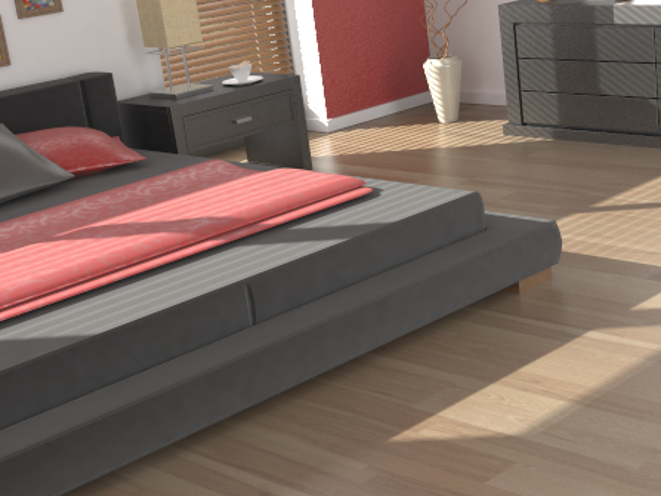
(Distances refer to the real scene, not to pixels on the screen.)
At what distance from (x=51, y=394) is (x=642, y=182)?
2.76 metres

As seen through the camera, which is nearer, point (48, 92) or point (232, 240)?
point (232, 240)

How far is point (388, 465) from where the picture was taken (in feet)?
9.66

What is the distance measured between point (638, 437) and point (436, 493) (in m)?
0.49

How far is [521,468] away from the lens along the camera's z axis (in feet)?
9.30

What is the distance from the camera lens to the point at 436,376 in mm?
3410

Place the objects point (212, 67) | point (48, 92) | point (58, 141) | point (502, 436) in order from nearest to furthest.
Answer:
point (502, 436), point (58, 141), point (48, 92), point (212, 67)

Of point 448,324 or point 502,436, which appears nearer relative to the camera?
point 502,436

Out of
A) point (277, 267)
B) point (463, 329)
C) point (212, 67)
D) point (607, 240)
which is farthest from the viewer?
point (212, 67)

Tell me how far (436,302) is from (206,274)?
65cm

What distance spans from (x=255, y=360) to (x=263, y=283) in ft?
0.87

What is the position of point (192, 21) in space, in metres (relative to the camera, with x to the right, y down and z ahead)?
(-0.57, -0.95, 5.63)

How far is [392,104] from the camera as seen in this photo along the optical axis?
7013 millimetres

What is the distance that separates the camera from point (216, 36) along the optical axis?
644cm

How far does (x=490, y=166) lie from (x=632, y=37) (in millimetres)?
815

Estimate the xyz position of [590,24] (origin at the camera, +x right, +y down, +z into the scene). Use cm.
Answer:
(113, -98, 567)

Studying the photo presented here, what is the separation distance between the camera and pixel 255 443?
317 cm

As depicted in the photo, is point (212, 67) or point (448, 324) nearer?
point (448, 324)

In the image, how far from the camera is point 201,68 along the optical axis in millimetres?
6407

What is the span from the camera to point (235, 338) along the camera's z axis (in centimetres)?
334

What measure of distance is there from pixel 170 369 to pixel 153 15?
8.93 feet

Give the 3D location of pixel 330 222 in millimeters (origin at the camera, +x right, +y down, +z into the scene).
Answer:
(2, -72, 3827)

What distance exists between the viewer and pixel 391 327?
355cm
